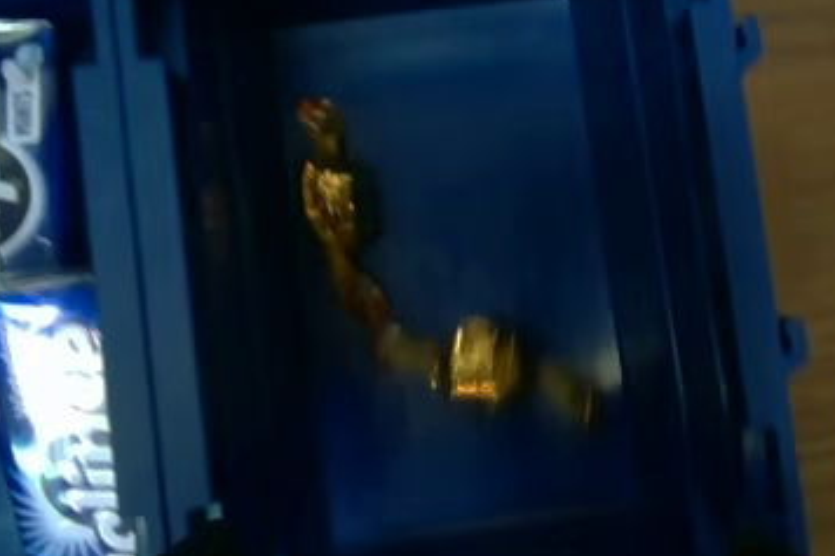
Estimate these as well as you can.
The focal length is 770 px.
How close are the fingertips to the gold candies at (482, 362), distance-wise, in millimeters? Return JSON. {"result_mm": 90}
